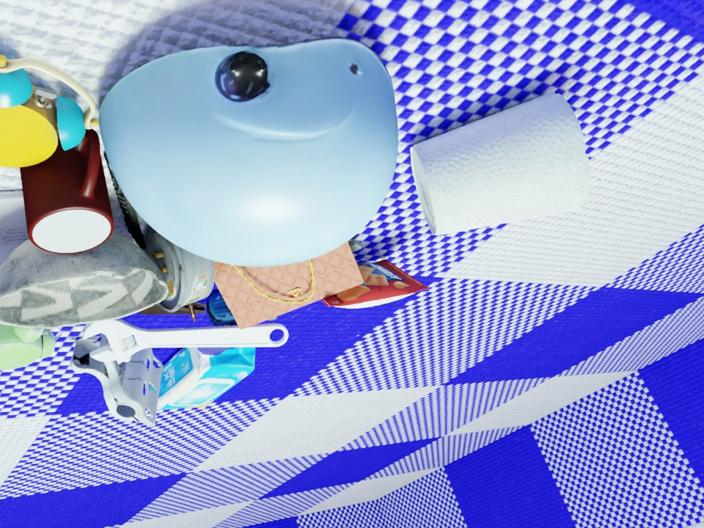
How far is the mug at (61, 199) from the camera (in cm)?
59.8
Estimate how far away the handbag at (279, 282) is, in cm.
85.2
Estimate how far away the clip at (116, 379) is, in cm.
95.6
